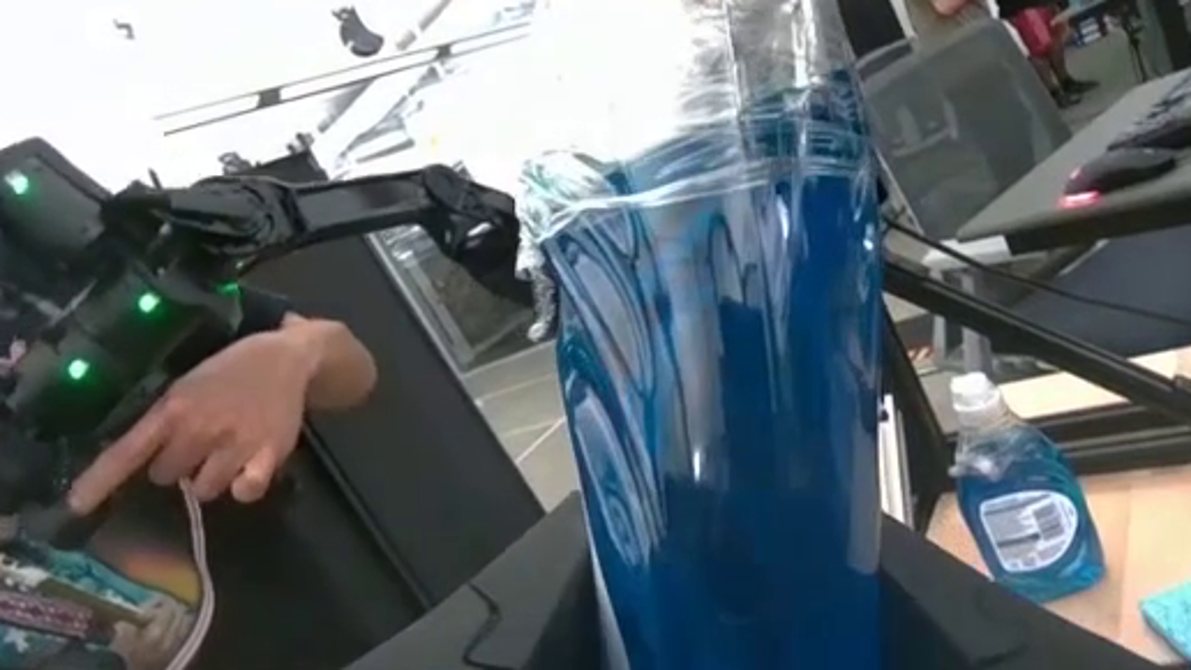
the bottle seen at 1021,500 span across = 0.07 meters
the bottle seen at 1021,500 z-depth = 0.48 meters
